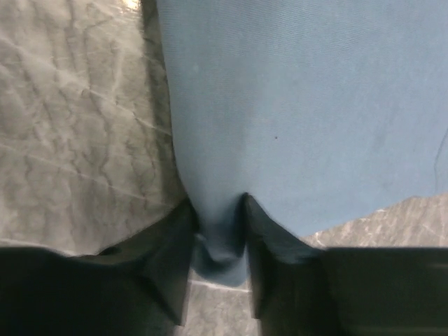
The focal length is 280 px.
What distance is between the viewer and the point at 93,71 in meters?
0.107

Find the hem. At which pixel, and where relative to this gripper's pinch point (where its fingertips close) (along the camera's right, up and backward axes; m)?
[220, 245], offset (0.001, -0.023, 0.006)

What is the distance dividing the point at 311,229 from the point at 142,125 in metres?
0.130

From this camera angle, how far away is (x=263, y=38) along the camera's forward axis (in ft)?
0.384

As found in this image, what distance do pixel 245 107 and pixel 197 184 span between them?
0.043 meters

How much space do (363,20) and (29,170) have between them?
0.541ft

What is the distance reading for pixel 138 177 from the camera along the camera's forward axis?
0.433 ft

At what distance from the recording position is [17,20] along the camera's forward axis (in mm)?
92

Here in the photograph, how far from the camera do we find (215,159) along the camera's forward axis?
0.132m

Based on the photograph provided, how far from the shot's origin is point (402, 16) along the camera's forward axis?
0.140m

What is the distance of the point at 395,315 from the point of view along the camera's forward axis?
29 mm

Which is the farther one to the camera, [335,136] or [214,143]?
[335,136]

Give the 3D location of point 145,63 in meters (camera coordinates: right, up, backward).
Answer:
(-0.035, 0.043, -0.114)

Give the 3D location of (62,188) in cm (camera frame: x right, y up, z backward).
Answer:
(-7.2, -0.9, -11.8)

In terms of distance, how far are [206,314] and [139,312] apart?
0.486ft

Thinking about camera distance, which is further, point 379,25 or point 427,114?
point 427,114

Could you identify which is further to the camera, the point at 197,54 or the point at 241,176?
the point at 241,176

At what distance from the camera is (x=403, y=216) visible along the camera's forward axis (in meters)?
0.270
